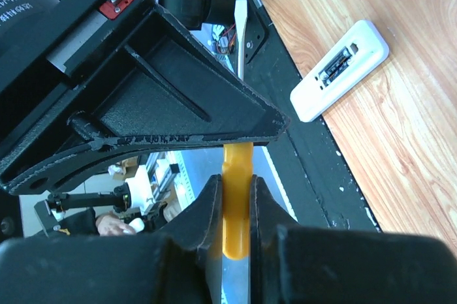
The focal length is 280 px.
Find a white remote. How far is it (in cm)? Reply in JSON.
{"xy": [360, 51], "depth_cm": 28.0}
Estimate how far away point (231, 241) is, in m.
0.14
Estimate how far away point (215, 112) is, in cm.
13.3
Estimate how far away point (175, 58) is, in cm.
13.4
